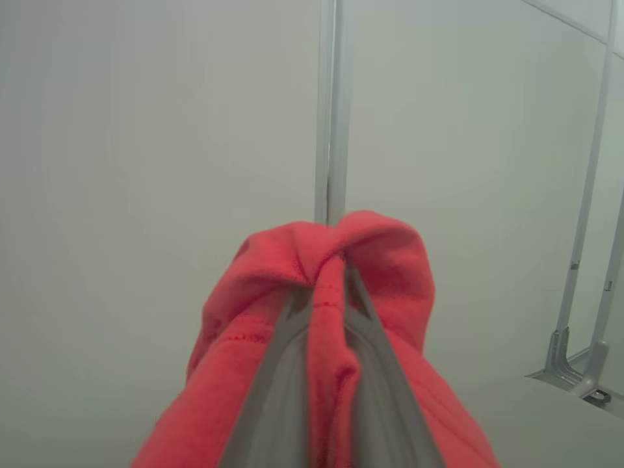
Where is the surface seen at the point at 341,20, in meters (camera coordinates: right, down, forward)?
(0.057, -0.407, 0.614)

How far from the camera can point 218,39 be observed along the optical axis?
536 mm

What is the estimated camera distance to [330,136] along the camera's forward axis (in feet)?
2.158

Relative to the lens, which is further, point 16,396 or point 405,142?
point 405,142

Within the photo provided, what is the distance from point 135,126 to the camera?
50.5cm

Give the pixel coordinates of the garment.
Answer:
(387, 273)

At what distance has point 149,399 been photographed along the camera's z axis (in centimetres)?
56.7

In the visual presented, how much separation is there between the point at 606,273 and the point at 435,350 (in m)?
0.689

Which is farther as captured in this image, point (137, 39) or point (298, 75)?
point (298, 75)

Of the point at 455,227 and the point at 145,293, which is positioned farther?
the point at 455,227

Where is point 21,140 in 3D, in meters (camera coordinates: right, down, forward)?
(-0.395, -0.128, 0.448)

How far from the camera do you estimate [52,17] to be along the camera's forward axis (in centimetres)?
44.4

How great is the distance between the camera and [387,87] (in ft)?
2.243

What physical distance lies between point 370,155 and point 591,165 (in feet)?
2.894

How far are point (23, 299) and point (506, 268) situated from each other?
43.79 inches

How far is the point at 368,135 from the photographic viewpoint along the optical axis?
68.8cm

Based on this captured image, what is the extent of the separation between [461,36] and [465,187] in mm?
354

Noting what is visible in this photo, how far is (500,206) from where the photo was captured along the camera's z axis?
879 millimetres
